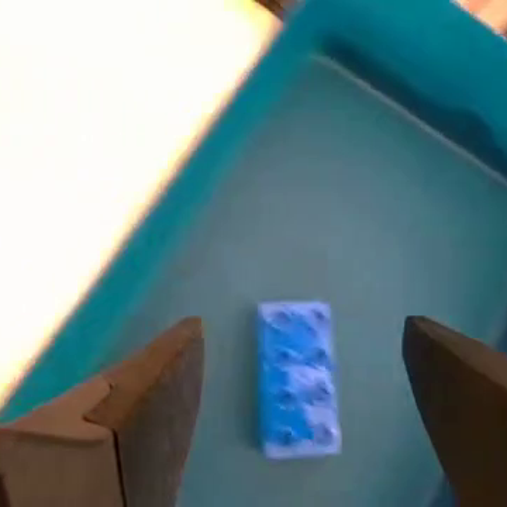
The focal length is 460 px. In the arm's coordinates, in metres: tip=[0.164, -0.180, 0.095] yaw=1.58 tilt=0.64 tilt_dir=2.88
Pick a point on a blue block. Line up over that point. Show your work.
Blue block: pixel (297, 379)
Going straight down, the gripper lands at: (240, 352)
Error right in the picture: about 0.021 m
Error up in the picture: about -0.011 m
Picture right, in the arm's axes = (cos(yaw), sin(yaw)) = (cos(1.58), sin(1.58)) = (-0.009, 1.000)
Picture up, in the arm's axes = (-sin(yaw), cos(yaw)) = (-1.000, -0.009)
Move = error right * picture right + error up * picture up = 0.021 * (-0.009, 1.000) + (-0.011) * (-1.000, -0.009) = (0.011, 0.021) m
Goal = tip + move = (0.164, -0.180) + (0.011, 0.021) = (0.175, -0.159) m
Distance to move = sqrt(0.011^2 + 0.021^2) = 0.024 m
Already lined up (within 0.02 m)? 0.024 >= 0.02, so no
